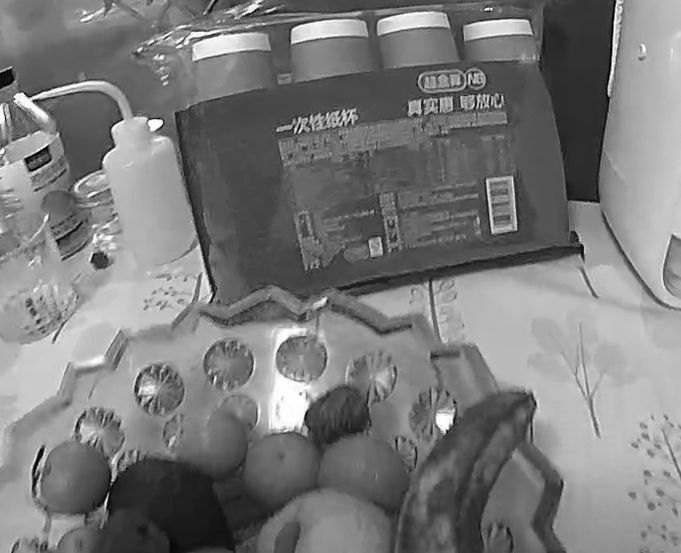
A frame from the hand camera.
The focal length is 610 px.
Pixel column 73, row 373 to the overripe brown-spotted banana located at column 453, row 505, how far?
about 221 millimetres
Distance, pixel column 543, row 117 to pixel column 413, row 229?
about 137 millimetres
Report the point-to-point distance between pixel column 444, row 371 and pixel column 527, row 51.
about 269 millimetres
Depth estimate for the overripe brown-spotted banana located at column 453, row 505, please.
about 222 millimetres
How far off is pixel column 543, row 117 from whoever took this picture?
about 438 millimetres
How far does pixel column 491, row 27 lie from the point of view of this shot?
about 429 millimetres
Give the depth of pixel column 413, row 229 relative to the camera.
about 434 millimetres
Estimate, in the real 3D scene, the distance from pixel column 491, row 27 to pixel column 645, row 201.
about 172 millimetres
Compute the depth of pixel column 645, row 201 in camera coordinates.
about 419 millimetres
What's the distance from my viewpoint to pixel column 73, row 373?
about 317 millimetres
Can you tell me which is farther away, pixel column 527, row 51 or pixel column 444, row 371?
pixel column 527, row 51
